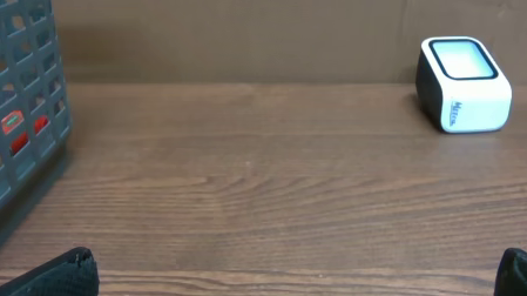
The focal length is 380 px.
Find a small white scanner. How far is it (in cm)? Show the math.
Location: (465, 92)
Opposite edges: (416, 84), (509, 84)
Span in the image = 509 - 416 = 93 px
True span ≈ 11.6 cm
Depth = focal length * true span / span in the image = 380 * 11.6 / 93 = 47.4 cm
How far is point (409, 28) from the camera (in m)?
0.584
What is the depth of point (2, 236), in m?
0.321
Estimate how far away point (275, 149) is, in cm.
45.1
